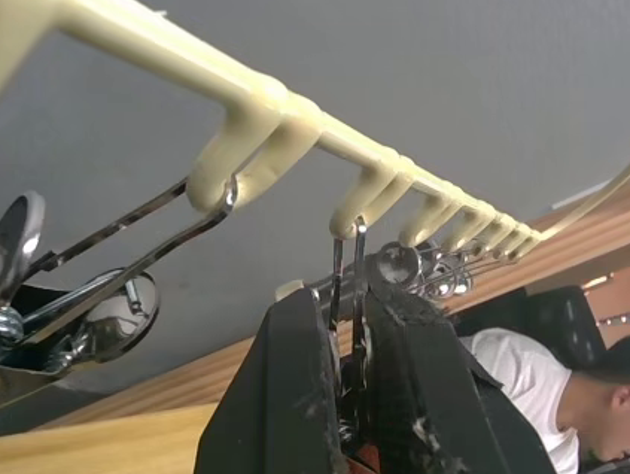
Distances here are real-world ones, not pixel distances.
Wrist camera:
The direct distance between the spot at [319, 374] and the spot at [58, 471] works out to 31.6 cm.
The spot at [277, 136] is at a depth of 8.8 cm.
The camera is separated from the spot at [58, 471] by 32.4 cm.
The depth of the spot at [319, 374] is 7.1 cm.
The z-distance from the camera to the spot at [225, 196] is 9.5 cm.
